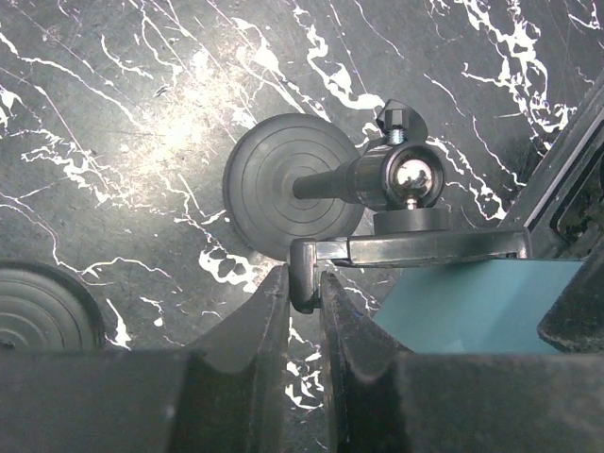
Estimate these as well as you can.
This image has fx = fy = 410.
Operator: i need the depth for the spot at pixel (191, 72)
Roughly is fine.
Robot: roughly 29 centimeters
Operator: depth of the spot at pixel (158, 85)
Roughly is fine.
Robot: roughly 29 centimeters
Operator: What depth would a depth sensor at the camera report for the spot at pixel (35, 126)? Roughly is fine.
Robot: roughly 27 centimeters
